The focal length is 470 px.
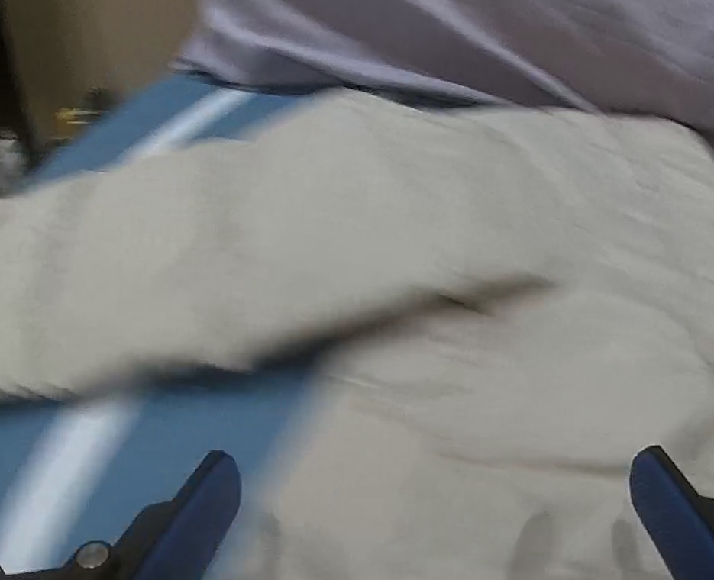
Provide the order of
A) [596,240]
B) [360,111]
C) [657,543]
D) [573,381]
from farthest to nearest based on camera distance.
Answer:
[360,111]
[596,240]
[573,381]
[657,543]

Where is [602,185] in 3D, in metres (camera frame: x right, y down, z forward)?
(0.152, -0.069, 0.264)

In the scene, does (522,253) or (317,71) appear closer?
(522,253)

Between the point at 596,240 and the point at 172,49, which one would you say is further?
the point at 172,49

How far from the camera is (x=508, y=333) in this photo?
172 millimetres

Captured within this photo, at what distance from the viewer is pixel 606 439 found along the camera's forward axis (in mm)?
134

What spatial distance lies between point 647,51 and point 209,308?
365 mm

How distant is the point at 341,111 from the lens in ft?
0.851

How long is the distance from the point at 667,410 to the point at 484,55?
30.5cm

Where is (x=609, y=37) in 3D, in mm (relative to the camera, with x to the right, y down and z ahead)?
(188, -208, 295)

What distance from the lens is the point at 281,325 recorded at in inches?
6.73

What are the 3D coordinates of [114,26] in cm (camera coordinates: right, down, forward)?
(-43.7, -45.4, 64.2)

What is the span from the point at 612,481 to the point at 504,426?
0.135 feet

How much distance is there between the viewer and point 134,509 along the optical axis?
0.485 ft

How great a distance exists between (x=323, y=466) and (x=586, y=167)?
0.821 ft

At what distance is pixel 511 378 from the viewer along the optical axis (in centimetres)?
15.9

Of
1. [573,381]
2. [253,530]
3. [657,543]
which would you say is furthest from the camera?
[573,381]

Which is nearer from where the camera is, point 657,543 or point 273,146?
point 657,543

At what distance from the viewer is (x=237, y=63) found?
1.258ft

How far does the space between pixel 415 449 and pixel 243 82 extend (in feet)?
1.221

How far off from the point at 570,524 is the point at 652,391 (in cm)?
6.5

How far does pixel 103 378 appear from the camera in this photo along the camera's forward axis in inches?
6.75

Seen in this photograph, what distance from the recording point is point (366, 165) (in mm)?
216
